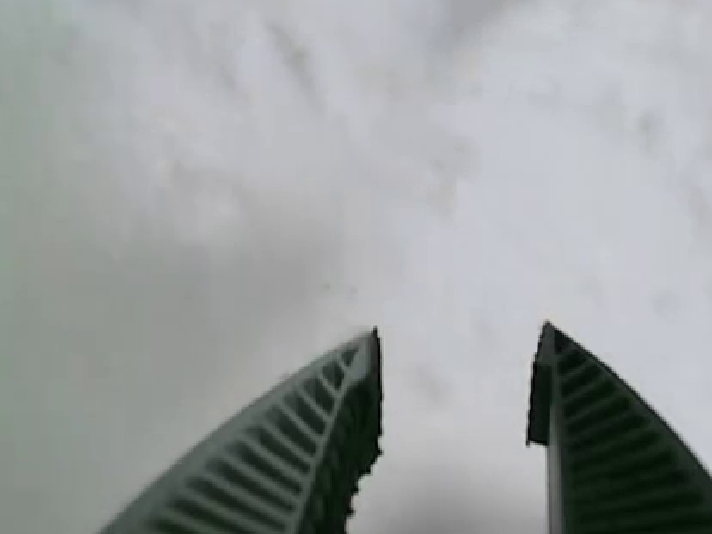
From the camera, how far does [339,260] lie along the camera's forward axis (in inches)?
8.13

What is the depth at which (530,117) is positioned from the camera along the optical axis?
0.186 m

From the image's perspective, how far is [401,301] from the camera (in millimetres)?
205

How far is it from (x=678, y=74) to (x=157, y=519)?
0.485 feet

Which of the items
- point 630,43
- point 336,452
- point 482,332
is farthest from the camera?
point 482,332

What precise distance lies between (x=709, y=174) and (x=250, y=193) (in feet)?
0.382

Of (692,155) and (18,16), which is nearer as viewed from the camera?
(692,155)

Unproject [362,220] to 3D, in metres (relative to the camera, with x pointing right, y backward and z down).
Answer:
(0.002, -0.203, -0.012)

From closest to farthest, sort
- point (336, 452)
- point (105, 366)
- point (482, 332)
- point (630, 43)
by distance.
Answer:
point (336, 452) → point (630, 43) → point (482, 332) → point (105, 366)

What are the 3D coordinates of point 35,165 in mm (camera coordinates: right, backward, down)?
(-88, -224, -28)

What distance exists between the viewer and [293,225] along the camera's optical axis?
0.682ft

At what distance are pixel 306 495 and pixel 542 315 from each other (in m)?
0.115

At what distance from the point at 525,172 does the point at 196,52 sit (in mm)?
91

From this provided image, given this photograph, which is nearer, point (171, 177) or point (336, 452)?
point (336, 452)

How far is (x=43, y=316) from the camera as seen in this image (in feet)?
0.764

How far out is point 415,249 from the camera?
20.1 centimetres

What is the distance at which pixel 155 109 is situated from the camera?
0.211 metres

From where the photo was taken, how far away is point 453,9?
7.30 inches

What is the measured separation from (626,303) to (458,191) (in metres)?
0.050

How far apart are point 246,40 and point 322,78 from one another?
2.2cm

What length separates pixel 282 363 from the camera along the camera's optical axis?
0.217 m

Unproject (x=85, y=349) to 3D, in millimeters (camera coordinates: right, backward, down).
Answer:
(-76, -232, 23)
